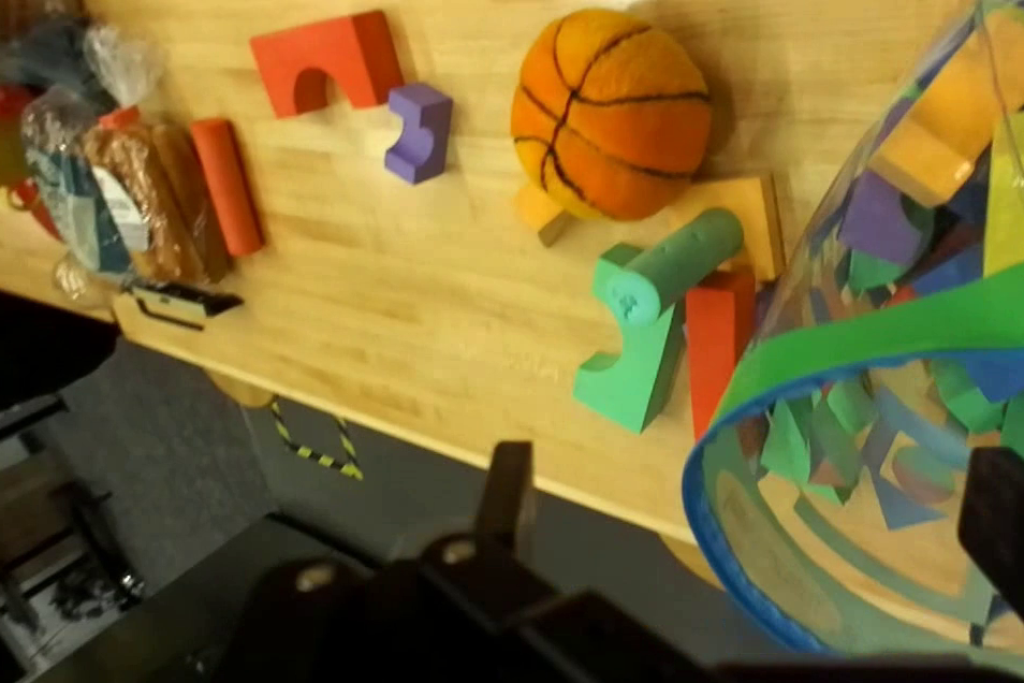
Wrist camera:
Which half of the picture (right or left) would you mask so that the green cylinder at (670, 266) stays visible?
left

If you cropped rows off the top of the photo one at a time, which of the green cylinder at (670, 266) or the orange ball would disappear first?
the orange ball

